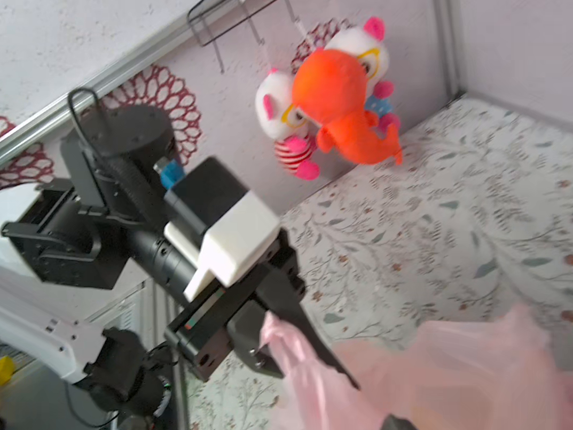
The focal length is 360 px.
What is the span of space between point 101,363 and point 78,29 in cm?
47.3

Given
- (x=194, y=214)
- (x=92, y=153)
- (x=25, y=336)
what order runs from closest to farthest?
(x=194, y=214) → (x=92, y=153) → (x=25, y=336)

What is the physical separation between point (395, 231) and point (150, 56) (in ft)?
1.57

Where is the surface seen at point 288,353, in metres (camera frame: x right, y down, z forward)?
(0.000, 0.070, 0.189)

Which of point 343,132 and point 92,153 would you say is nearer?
point 92,153

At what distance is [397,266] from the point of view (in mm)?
544

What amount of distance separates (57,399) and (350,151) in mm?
701

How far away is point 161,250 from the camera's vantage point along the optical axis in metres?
0.25

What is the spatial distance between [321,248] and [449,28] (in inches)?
19.10

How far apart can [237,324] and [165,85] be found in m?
0.55

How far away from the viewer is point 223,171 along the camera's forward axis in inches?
6.51

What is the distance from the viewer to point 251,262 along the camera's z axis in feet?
0.54

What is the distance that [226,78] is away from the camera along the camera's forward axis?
66.6 cm

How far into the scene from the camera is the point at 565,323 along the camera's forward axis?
39.9 cm

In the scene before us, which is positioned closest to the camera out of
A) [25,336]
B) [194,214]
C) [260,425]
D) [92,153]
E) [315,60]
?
[194,214]

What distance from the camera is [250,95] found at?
2.278 feet

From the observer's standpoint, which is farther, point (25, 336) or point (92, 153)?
point (25, 336)

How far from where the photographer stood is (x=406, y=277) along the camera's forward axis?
52.4cm

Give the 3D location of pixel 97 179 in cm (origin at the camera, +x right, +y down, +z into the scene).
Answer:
(-12.6, -2.2, 23.3)

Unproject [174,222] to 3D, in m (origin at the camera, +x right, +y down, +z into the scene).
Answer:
(-0.054, 0.004, 0.168)

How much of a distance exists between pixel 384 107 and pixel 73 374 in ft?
2.13

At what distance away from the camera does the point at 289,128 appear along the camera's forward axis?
637mm

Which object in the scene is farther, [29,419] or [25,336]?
[29,419]
